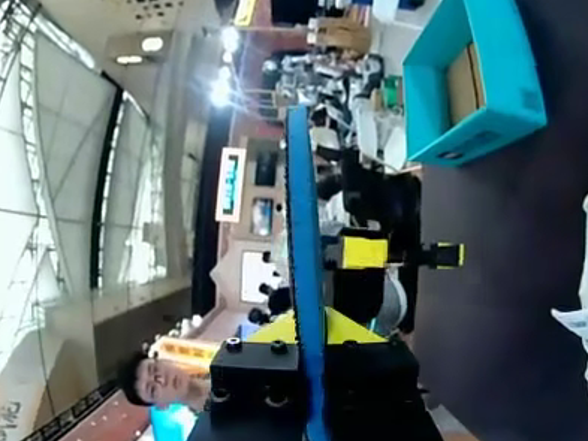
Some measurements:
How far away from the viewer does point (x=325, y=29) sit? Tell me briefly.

Point (x=325, y=29) has a depth from the camera of 452.8 cm.

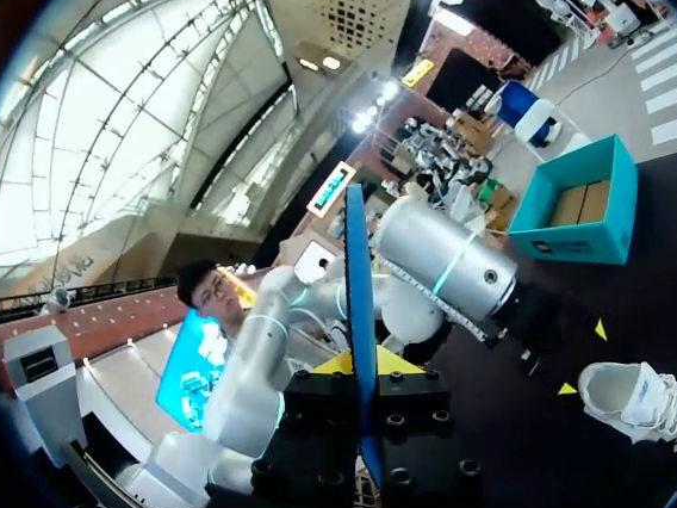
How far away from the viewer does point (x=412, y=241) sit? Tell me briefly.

Point (x=412, y=241) has a depth from the camera of 29.5 cm.

